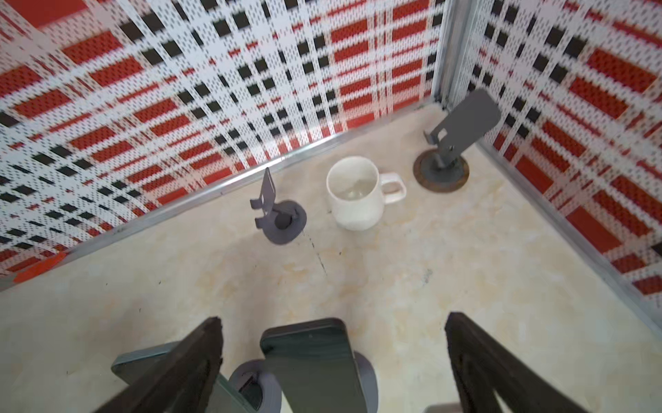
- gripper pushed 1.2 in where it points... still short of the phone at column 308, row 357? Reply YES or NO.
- YES
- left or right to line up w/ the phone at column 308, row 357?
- The lateral correction needed for the phone at column 308, row 357 is to the left.
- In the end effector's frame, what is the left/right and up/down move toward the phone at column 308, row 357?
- The alignment correction needed for the phone at column 308, row 357 in the end effector's frame is 0.8 in to the left and 4.2 in down.
